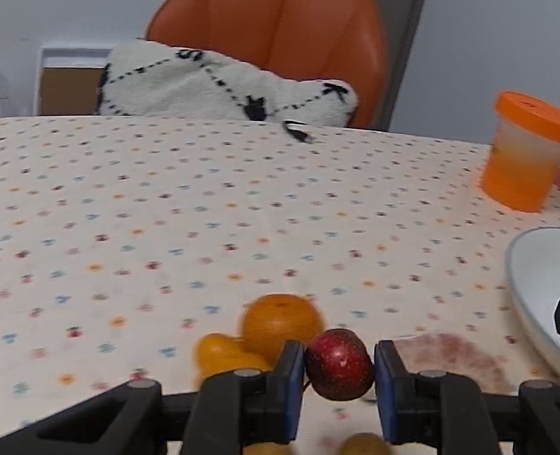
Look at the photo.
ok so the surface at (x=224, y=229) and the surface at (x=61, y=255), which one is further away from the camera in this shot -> the surface at (x=224, y=229)
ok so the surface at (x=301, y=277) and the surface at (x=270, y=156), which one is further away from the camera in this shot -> the surface at (x=270, y=156)
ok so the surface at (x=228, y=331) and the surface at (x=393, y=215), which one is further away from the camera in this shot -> the surface at (x=393, y=215)
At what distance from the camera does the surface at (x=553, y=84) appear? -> 1084 mm
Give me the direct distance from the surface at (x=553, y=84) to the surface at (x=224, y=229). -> 1118 mm
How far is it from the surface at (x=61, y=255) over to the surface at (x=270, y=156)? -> 232 mm
